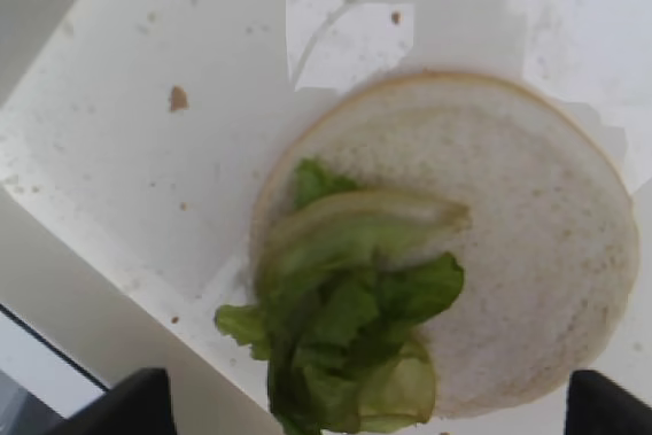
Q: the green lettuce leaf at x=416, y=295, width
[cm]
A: 1.3cm
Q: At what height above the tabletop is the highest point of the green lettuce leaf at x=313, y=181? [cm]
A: 1.7cm
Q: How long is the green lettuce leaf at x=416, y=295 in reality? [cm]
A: 2.1cm
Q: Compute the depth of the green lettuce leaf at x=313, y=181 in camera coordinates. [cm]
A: 13.4cm
